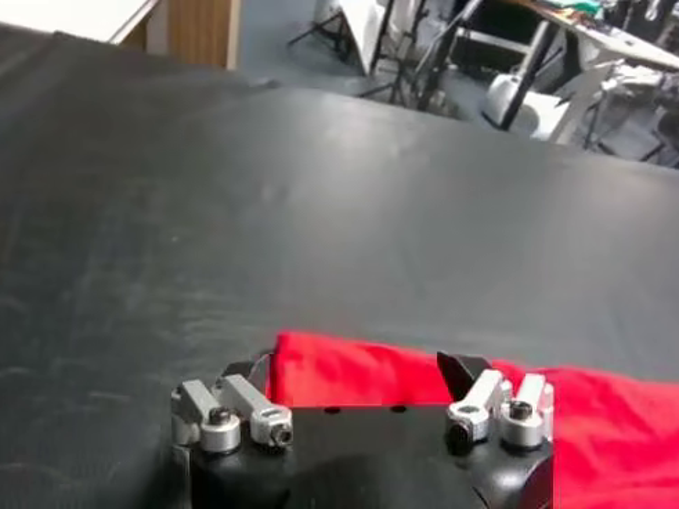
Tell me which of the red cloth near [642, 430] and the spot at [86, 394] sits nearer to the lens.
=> The spot at [86, 394].
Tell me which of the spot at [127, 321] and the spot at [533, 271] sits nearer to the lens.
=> The spot at [127, 321].
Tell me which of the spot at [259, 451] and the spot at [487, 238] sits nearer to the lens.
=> The spot at [259, 451].
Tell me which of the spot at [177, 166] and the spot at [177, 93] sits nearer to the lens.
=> The spot at [177, 166].
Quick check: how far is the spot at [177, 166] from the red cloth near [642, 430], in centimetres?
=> 35.5 cm.
